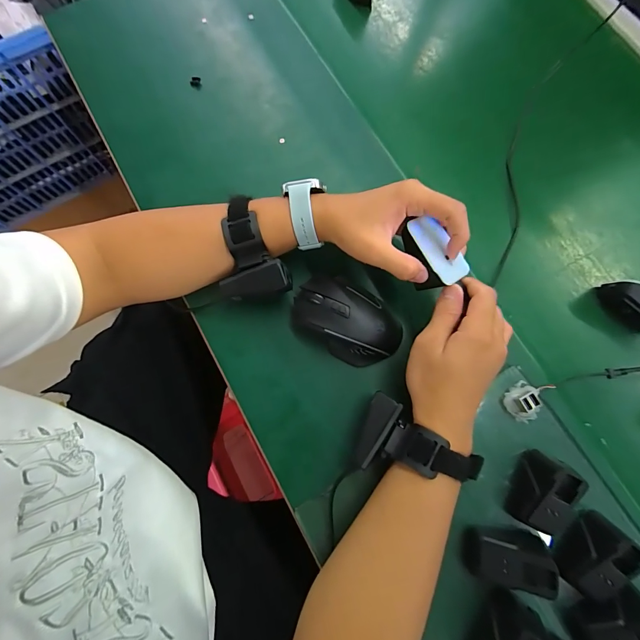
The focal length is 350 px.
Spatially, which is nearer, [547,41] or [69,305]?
[69,305]

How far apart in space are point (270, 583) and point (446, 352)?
1.219 feet

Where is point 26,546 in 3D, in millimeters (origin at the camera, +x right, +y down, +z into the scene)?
(-205, 158, 241)

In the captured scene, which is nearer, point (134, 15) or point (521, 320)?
point (521, 320)

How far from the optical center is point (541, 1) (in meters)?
0.494

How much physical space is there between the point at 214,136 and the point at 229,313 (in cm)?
23.3

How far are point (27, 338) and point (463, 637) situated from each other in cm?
44.6

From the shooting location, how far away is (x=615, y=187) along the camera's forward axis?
458mm

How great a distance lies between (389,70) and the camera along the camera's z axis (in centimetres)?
49.1

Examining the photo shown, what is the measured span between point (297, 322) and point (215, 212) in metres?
0.136

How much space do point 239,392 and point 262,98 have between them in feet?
1.207

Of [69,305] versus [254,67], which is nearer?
[69,305]

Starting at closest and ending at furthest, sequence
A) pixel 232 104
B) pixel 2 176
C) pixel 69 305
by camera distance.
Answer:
pixel 69 305 < pixel 232 104 < pixel 2 176

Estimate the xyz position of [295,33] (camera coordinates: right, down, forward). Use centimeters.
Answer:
(-3.4, -39.8, 48.0)

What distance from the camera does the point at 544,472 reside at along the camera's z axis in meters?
0.315

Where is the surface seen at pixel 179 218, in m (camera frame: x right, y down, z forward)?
(-0.137, -0.099, 0.339)

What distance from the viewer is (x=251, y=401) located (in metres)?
0.368

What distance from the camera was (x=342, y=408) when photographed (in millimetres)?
359

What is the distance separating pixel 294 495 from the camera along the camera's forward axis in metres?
0.344

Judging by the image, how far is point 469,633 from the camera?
0.305m

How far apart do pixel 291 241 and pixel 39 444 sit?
0.270m

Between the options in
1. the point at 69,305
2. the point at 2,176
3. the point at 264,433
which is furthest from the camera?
the point at 2,176

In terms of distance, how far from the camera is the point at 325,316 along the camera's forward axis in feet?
1.142
